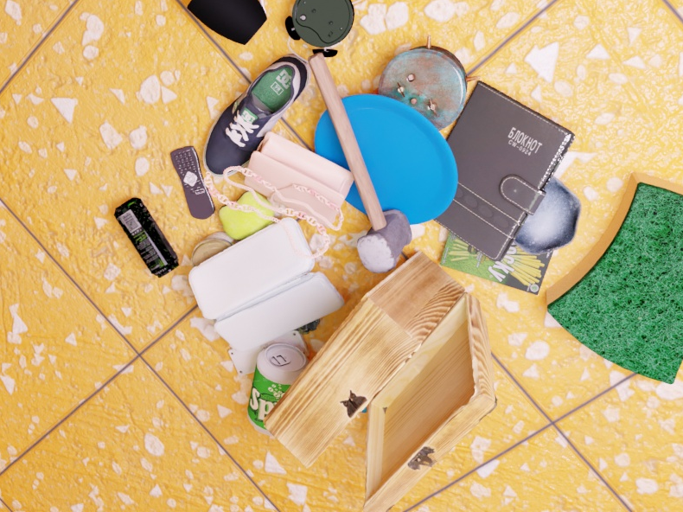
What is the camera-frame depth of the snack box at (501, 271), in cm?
117.7
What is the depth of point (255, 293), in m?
1.203
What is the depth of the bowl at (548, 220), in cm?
112.2
